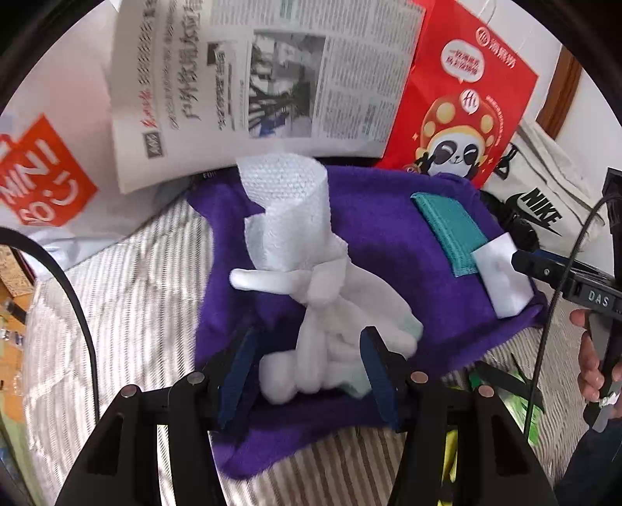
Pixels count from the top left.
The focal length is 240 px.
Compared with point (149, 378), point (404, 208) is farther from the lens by thirteen centimetres.
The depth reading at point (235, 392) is eight centimetres.
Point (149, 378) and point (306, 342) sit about twelve centimetres from each other.
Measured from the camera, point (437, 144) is twenty-four centimetres away.
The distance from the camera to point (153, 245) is nineteen centimetres.
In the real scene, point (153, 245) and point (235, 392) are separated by eighteen centimetres, point to point.
